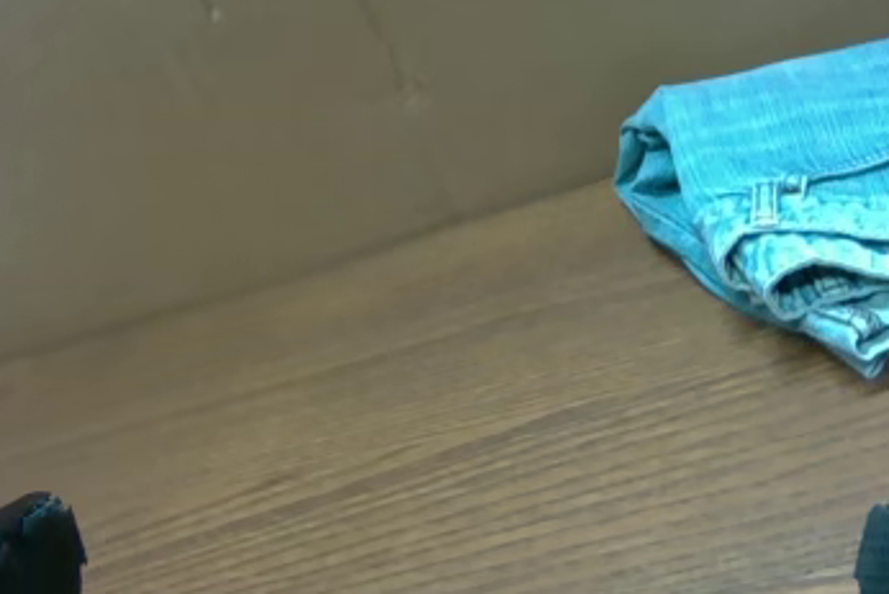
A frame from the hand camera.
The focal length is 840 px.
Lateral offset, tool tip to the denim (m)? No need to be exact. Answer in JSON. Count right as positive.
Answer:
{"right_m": 0.20}
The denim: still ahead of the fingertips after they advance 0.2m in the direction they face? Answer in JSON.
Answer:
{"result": true}
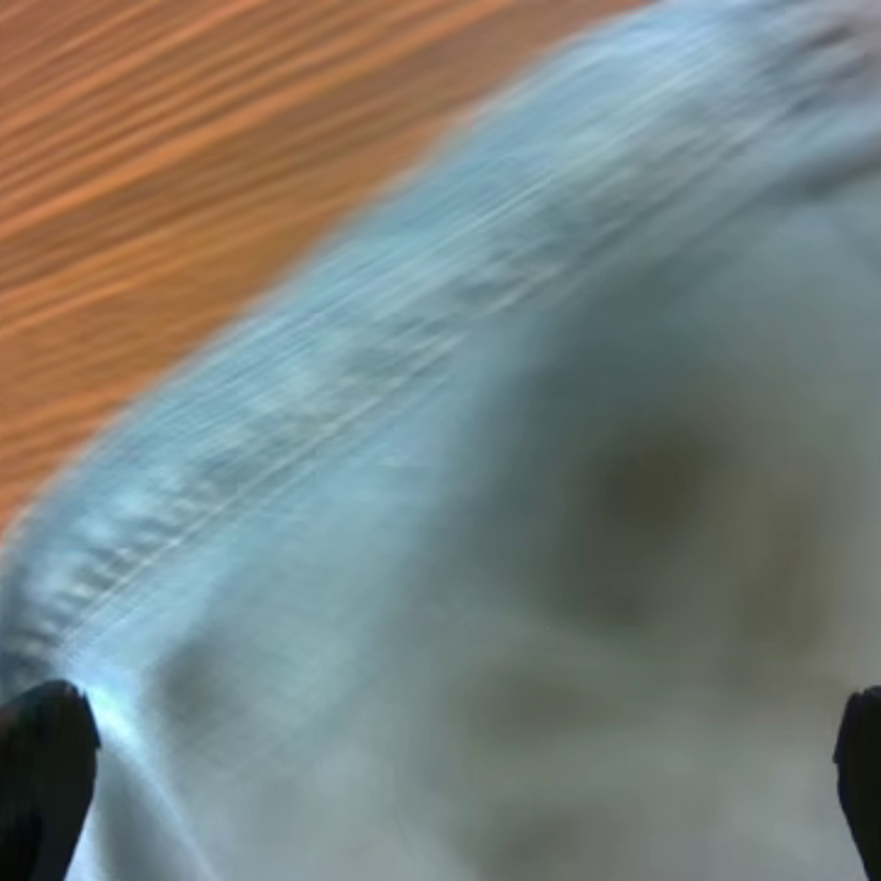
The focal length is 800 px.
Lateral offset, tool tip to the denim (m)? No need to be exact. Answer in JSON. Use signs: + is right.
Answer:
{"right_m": 0.04}
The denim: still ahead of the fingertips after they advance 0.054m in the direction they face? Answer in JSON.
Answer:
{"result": false}
